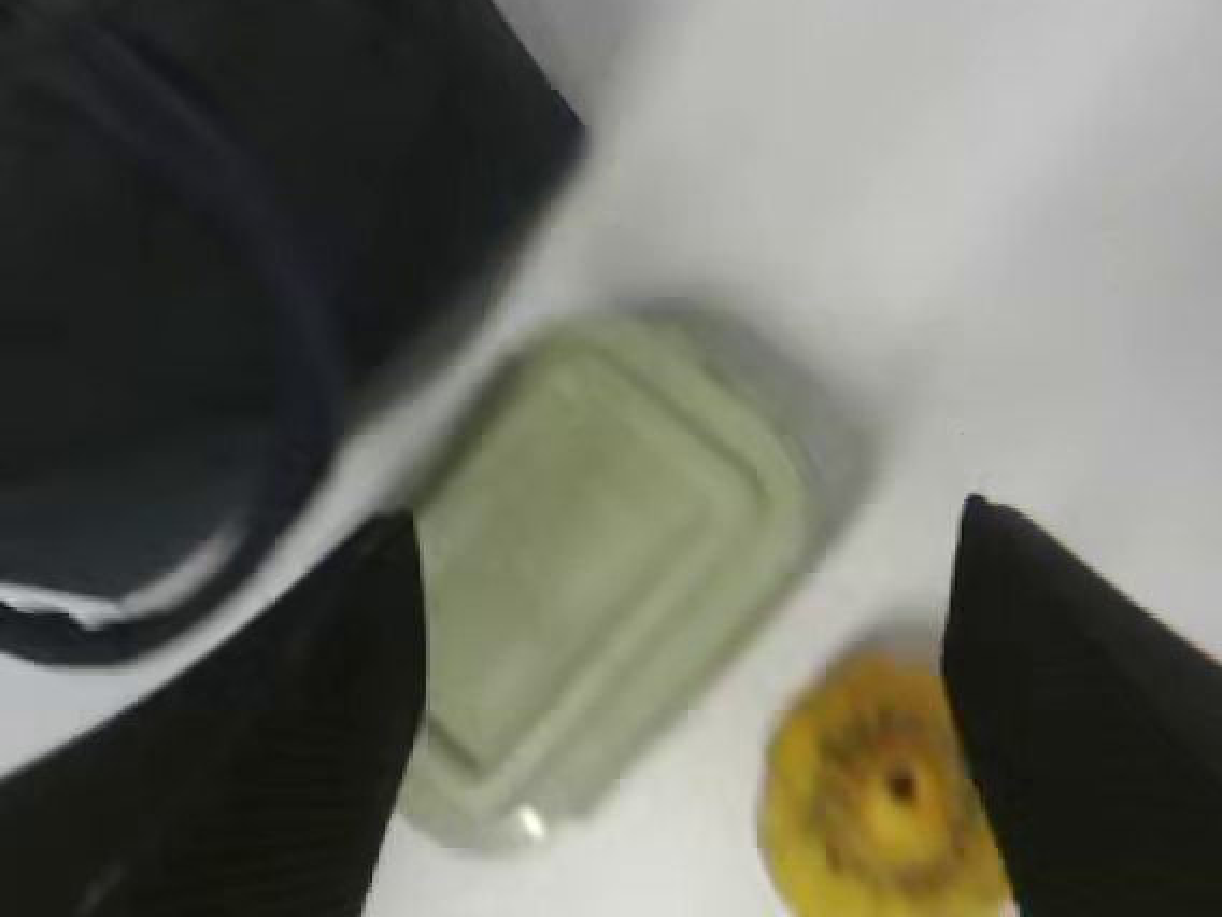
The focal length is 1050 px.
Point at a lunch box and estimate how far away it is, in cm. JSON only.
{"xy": [614, 552], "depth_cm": 30.3}
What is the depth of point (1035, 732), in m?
0.10
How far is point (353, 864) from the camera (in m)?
0.10
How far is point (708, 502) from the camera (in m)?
0.30
